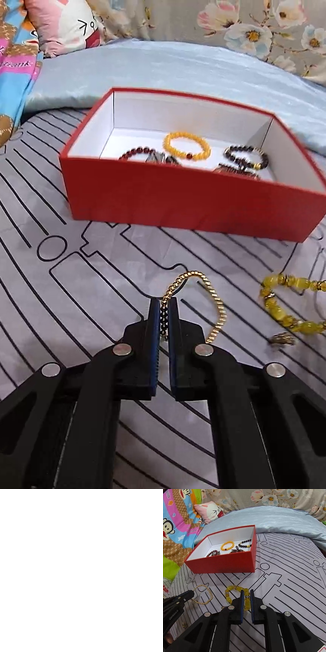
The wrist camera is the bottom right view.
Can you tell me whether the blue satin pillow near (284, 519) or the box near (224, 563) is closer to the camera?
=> box
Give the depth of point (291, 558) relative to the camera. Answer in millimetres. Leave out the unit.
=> 198
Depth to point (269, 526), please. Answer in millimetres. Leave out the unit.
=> 302
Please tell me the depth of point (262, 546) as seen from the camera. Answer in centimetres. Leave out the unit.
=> 26.1
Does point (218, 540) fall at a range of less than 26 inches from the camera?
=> yep
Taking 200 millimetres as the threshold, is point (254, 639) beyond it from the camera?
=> nope
